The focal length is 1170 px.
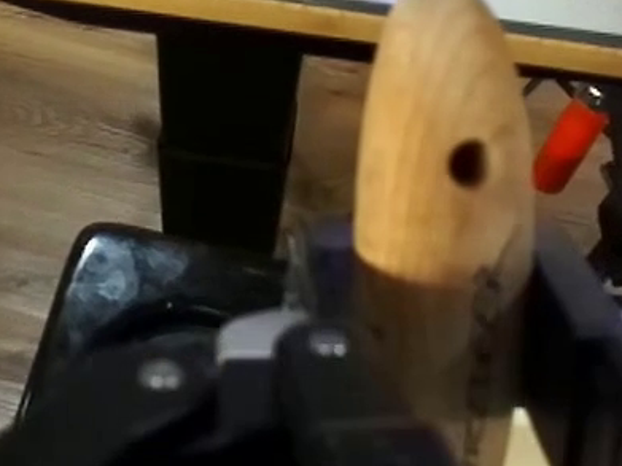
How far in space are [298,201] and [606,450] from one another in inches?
49.73

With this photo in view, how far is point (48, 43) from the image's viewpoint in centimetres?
142.1

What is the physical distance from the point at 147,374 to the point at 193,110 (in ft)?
1.684

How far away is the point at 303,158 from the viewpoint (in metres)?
1.408

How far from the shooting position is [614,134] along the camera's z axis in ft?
1.741

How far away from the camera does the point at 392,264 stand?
0.156 metres

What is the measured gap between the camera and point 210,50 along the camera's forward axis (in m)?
0.559

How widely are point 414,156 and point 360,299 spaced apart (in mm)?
20

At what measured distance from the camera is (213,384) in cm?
12.1

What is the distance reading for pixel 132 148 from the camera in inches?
54.32

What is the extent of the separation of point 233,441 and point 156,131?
129.5cm

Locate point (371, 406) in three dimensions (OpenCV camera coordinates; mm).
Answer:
(6, 17, 114)

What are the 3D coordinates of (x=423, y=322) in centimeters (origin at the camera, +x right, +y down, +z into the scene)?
(1.5, 1.2, 15.7)

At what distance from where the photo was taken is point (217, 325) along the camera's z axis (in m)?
0.368

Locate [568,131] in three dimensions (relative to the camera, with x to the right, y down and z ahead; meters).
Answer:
(0.125, -0.050, 0.580)

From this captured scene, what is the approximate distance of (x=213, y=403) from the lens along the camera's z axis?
11.8cm
